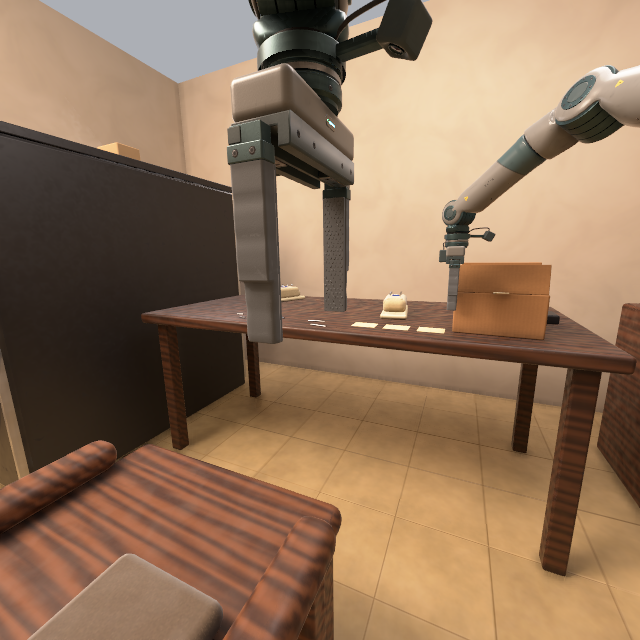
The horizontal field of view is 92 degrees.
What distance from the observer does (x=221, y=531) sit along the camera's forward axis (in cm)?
60.4

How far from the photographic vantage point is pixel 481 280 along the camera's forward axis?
993mm

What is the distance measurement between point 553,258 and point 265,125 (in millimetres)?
2342

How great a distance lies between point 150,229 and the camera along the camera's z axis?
66.26 inches

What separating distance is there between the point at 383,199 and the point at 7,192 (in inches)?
80.64

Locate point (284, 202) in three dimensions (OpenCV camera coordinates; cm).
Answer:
(-30.3, -100.3, 264.9)

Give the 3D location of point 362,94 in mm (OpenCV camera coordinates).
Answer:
(306, -1624, 2235)

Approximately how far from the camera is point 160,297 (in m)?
1.768

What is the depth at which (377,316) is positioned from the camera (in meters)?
1.354

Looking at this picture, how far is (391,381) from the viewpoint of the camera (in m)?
2.559

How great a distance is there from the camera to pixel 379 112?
2212 millimetres

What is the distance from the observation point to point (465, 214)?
0.853m

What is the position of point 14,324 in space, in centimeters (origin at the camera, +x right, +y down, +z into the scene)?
(-117.5, 1.7, 119.4)

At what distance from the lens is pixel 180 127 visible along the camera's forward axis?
2918 millimetres

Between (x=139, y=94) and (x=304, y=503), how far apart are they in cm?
325.6

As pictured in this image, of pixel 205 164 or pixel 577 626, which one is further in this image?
pixel 205 164

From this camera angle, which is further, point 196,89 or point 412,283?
point 196,89

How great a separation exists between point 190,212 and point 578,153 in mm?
2337

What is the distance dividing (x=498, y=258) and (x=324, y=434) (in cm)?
161.7

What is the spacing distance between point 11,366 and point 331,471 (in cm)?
139.6

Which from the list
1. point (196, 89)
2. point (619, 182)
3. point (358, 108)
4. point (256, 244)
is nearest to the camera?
point (256, 244)

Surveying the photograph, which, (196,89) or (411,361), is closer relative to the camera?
(411,361)

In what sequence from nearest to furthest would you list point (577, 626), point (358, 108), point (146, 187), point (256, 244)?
point (256, 244) → point (577, 626) → point (146, 187) → point (358, 108)
